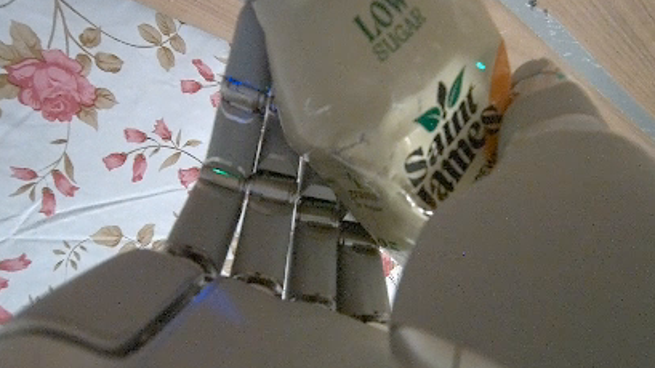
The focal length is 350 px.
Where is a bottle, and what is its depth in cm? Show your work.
Pixel: (375, 63)
Edges: (276, 96), (489, 17)
Size in the image = sqrt((489 - 276)**2 + (96 - 17)**2) = 227 px
True size ~ 5.7 cm
Depth = focal length * true size / size in the image = 350 * 5.7 / 227 = 8.8 cm
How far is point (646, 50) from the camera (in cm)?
24.9
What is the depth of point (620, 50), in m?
0.254
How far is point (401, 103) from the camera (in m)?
0.088
